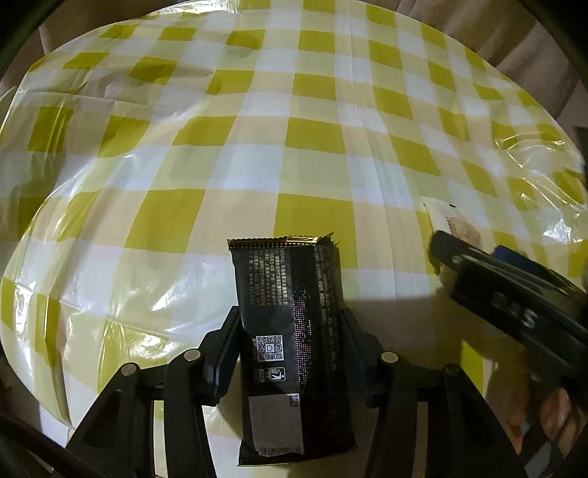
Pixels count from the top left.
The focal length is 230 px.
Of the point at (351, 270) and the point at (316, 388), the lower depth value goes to the point at (316, 388).
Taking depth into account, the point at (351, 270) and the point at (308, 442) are four inches apart.
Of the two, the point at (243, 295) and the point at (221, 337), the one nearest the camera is the point at (221, 337).
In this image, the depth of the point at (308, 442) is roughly three inches.
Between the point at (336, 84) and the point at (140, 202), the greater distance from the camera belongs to the point at (336, 84).
